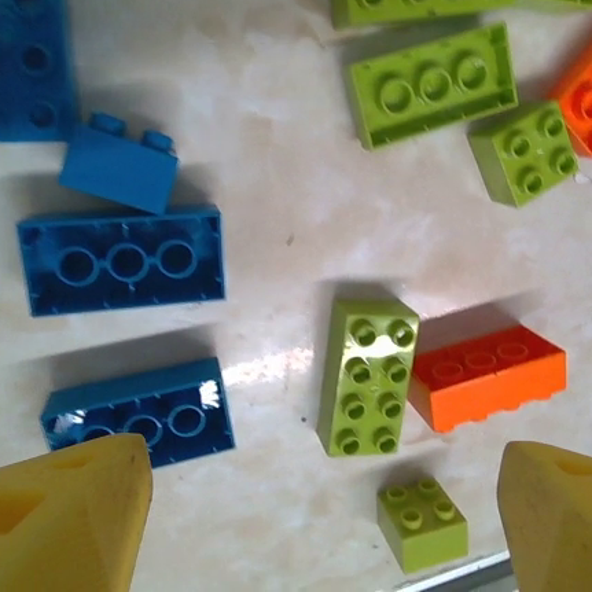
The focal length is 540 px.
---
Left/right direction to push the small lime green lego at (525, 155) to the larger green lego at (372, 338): left.
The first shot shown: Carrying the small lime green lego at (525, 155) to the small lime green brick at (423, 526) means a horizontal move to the left in the frame.
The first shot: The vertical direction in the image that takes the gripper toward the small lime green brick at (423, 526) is down.
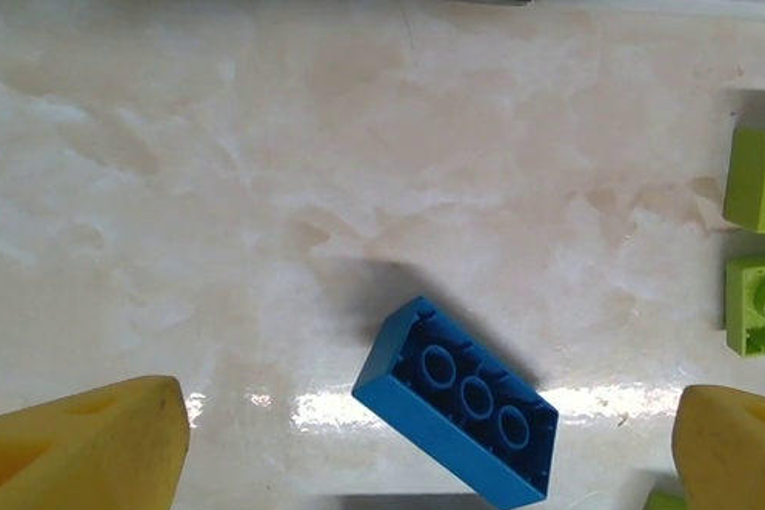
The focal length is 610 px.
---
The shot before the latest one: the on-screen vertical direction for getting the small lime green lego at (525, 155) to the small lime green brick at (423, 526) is down
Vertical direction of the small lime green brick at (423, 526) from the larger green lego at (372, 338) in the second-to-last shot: down
